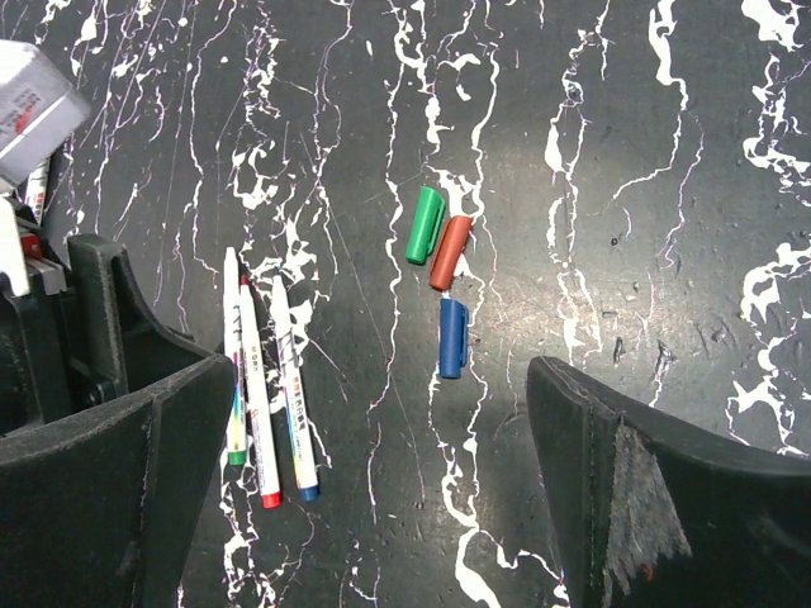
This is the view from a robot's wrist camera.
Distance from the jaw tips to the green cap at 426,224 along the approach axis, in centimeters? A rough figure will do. About 13 centimeters, forward only.
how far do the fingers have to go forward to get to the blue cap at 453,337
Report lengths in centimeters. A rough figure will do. 7 centimeters ahead.
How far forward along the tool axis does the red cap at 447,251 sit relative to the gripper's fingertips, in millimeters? It's 112 millimeters.
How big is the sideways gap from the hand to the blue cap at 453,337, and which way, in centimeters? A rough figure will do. Close to 3 centimeters right.
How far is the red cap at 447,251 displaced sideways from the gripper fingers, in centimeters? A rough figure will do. Should be 3 centimeters right.
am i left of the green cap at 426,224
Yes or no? yes
